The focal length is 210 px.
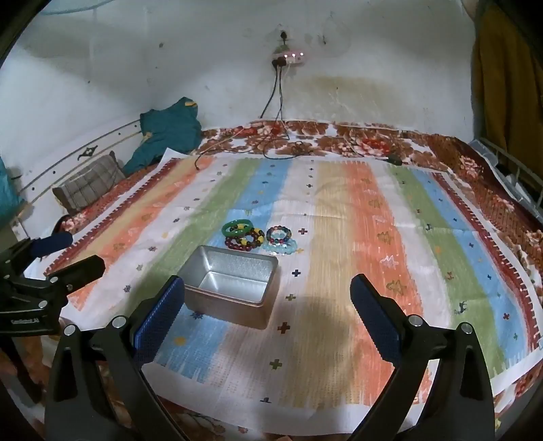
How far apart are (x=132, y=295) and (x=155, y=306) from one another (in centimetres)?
34.9

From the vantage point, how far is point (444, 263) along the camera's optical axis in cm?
33.0

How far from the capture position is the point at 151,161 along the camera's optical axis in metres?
0.905

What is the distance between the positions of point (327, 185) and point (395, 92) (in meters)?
0.787

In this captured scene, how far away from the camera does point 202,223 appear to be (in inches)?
20.06

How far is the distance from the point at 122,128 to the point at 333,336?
1.420 meters

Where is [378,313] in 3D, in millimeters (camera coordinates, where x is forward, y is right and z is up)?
(78, 48, -41)

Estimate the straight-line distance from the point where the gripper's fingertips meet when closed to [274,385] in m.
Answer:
0.181

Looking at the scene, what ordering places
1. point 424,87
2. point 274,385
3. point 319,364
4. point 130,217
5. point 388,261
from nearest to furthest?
point 274,385, point 319,364, point 388,261, point 130,217, point 424,87

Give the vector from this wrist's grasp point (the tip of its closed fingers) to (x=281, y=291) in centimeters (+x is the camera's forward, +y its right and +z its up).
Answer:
(20.6, 1.6, -8.0)

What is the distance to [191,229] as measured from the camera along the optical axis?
48.9 cm

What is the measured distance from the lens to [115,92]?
83.7 cm

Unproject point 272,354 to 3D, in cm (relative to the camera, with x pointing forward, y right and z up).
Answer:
(24.0, 0.2, -17.8)

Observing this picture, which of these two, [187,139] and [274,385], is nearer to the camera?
[274,385]

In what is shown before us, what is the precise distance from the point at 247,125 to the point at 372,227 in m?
0.946

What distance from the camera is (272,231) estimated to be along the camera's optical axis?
0.465 metres

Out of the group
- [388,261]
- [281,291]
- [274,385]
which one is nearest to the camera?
[274,385]

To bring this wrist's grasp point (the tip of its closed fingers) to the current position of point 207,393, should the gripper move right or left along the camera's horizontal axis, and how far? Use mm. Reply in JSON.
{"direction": "left", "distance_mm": 81}

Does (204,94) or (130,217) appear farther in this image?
(204,94)

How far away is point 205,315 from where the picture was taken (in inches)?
11.80

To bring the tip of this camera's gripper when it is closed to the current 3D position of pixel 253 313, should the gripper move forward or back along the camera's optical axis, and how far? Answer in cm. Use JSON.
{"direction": "forward", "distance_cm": 12.8}

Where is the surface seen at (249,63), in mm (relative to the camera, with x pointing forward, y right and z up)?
(915, -120, 879)

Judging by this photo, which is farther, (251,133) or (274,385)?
(251,133)

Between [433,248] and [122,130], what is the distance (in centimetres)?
153.3

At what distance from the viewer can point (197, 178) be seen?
737 mm

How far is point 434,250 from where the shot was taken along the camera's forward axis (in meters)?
0.363

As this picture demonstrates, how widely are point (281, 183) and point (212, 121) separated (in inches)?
32.53
